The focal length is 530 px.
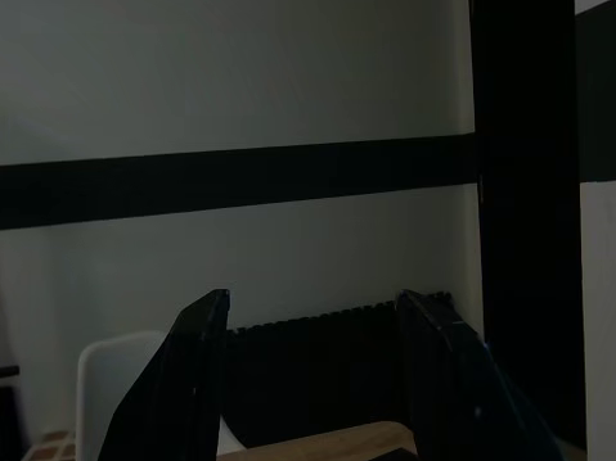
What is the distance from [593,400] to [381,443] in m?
0.308

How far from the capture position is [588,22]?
0.687 m

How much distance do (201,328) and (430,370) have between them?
40mm

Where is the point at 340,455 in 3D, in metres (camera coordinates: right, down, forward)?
(0.043, 0.310, 0.702)

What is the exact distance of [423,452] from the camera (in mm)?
93

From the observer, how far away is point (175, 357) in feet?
0.253

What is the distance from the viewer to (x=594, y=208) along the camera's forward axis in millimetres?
721

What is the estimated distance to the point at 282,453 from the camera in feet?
2.351

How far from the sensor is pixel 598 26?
0.677 meters

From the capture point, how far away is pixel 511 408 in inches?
2.80

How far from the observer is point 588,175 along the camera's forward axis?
0.714m

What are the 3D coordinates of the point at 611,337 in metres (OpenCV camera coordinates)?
(0.410, 0.145, 0.721)

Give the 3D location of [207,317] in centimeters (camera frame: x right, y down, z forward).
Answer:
(-1.8, 1.5, 8.8)

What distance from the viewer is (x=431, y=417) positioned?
8.8cm
